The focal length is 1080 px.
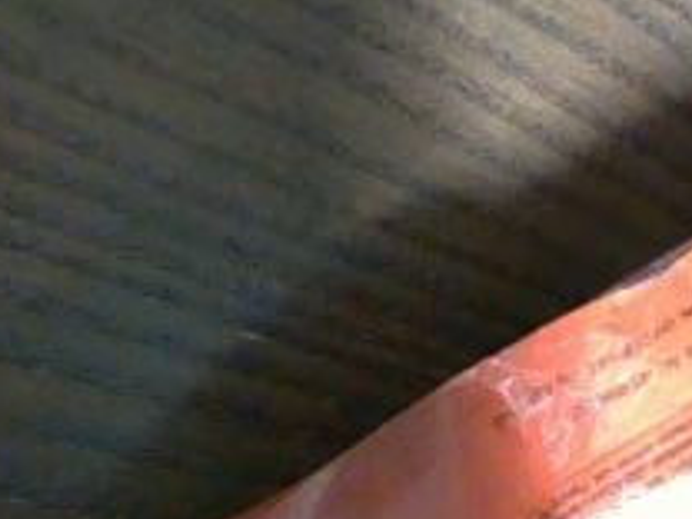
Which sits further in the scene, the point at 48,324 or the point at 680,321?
the point at 680,321

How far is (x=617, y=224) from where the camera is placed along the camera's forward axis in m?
0.122

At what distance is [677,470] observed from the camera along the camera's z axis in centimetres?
10.1

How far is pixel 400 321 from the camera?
0.347 feet

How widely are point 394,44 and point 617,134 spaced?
0.106 feet

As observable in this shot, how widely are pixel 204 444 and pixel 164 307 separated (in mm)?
13

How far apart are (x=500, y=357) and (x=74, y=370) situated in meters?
0.038

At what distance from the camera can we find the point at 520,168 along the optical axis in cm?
11.3

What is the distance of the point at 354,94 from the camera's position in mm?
99

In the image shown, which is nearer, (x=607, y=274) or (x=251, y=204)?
(x=251, y=204)

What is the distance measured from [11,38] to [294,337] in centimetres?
3.6

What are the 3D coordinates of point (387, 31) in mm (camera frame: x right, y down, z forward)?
(4, -20, 100)

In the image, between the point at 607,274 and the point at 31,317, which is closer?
the point at 31,317

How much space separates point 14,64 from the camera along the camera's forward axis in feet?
0.266

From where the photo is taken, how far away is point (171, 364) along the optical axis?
92 millimetres

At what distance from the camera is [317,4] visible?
3.77 inches

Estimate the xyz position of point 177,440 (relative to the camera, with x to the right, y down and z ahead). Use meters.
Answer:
(-0.015, 0.016, 0.093)

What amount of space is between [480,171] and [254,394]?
0.032 m

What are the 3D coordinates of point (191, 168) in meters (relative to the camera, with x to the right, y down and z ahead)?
(-0.013, -0.007, 0.091)

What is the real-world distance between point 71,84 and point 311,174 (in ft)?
0.077

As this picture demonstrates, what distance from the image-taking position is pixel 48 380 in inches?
3.36
